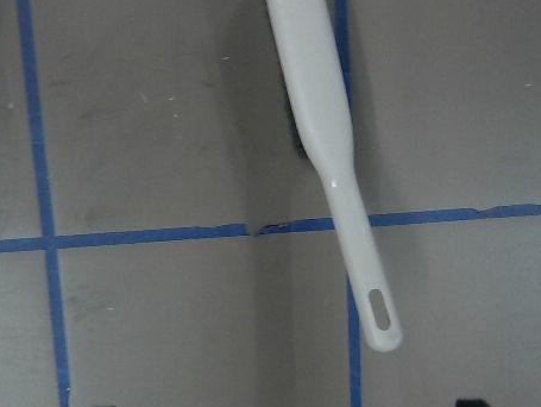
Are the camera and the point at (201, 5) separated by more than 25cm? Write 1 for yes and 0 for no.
1
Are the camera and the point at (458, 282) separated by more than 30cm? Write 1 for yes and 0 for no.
1
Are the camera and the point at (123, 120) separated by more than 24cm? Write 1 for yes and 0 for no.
1
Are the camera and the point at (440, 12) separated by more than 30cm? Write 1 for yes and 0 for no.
1
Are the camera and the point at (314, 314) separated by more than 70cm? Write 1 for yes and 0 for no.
0
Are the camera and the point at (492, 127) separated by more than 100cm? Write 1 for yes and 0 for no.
0
